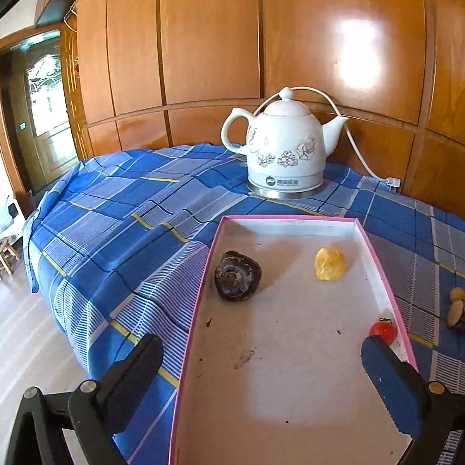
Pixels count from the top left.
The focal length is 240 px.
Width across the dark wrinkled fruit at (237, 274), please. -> 1.9 inches wide.
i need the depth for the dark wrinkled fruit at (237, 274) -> 9.3 inches from the camera.
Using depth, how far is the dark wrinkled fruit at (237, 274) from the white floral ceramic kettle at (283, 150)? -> I'd say 9.4 inches.
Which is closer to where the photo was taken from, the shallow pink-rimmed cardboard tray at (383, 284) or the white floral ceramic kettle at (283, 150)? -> The shallow pink-rimmed cardboard tray is closer to the camera.
